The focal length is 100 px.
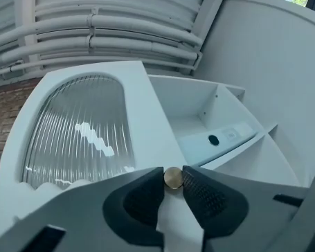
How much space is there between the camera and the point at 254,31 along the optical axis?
452 mm

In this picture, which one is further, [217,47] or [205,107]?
[217,47]

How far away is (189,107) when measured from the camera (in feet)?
1.83

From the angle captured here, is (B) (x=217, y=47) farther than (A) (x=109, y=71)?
Yes

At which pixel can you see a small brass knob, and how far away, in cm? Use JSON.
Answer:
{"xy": [172, 178], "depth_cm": 11.5}

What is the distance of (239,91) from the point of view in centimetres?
57.3

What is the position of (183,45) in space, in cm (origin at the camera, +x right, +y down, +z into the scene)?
(29.4, -101.6, 106.2)

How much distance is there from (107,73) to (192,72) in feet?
4.76

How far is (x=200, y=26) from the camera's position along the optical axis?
2.927ft

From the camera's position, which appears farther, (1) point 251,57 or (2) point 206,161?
(1) point 251,57

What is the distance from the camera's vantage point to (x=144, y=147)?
0.14 meters

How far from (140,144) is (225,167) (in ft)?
1.71

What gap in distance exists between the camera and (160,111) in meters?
0.16

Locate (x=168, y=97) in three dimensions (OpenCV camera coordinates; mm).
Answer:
(50, -134, 470)

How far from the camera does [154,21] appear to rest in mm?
930

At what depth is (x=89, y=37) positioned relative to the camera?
0.63 metres

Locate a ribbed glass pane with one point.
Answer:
(76,137)

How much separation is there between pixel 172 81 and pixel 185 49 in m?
0.99

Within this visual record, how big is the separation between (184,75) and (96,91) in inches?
54.41
